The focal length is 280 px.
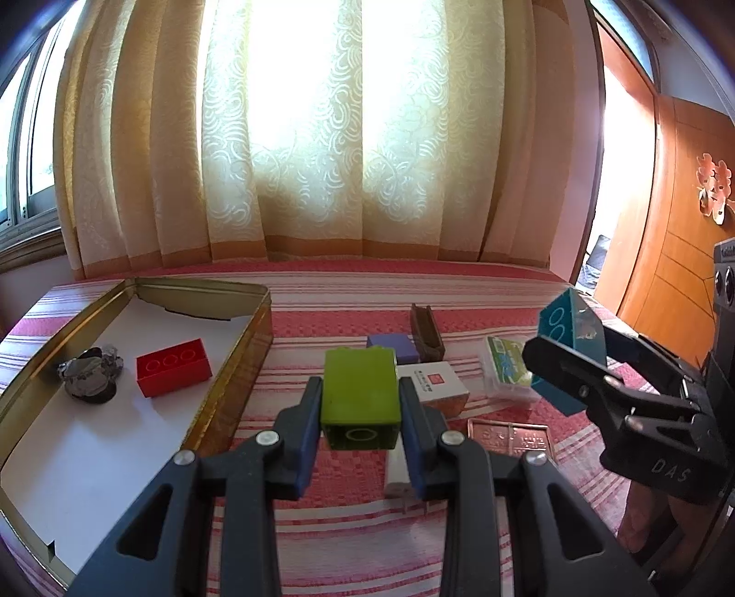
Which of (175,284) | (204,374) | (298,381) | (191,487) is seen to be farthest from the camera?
(175,284)

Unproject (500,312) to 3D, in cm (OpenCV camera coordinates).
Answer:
(20.5, -0.2, 37.1)

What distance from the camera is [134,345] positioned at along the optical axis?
0.703 ft

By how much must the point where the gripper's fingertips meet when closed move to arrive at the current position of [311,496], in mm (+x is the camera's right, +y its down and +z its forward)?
(-28, 74, 9)

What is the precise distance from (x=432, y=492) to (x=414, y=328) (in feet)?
0.779

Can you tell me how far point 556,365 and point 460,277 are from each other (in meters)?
0.393

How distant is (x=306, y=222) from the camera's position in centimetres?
43.1

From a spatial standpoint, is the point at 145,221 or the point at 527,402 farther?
the point at 145,221

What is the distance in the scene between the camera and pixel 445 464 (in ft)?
0.235

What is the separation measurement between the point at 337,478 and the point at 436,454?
10.7 centimetres

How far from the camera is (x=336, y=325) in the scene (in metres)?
0.306

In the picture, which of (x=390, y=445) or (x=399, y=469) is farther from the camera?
(x=399, y=469)

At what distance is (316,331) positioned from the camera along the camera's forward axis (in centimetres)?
29.2

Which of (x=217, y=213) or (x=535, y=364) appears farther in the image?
(x=217, y=213)

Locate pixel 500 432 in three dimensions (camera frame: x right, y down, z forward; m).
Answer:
(0.102, 0.085, 0.171)

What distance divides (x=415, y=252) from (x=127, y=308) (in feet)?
1.547

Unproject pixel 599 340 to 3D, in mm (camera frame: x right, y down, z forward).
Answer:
(139, 16, 118)

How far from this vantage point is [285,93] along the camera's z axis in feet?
1.030

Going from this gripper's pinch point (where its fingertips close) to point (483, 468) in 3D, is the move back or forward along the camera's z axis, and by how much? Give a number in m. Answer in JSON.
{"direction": "back", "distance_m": 0.068}

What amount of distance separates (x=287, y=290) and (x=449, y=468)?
33.0cm

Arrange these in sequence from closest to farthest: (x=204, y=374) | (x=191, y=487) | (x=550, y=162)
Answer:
(x=191, y=487) < (x=204, y=374) < (x=550, y=162)

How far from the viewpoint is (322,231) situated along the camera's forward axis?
1.449ft

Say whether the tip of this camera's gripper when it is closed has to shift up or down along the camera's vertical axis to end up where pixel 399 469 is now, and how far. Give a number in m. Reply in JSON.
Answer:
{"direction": "down", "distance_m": 0.055}

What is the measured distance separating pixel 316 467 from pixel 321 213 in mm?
369

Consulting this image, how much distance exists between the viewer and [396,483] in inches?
5.39

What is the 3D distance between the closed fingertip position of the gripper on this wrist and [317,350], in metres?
0.141

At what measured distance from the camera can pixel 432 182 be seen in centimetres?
42.6
